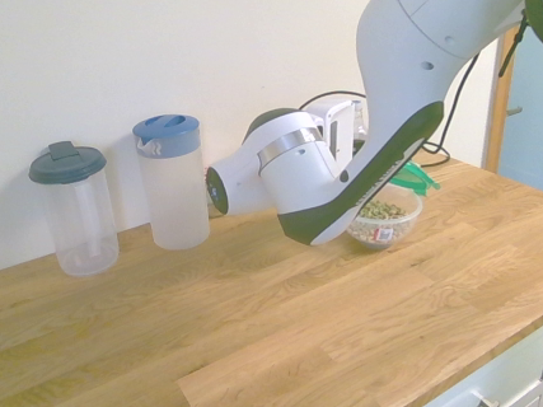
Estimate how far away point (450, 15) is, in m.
0.420
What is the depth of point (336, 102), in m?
0.769
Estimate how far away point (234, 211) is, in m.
0.687
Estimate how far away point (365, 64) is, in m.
0.492
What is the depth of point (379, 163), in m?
0.522
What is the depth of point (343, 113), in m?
0.780
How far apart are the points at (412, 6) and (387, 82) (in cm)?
7.3
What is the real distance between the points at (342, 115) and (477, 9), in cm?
37.3
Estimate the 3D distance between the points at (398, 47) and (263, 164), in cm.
23.8
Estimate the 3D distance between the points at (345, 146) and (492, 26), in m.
0.391
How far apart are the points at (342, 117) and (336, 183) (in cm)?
23.4
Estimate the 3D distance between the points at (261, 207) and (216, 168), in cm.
8.7
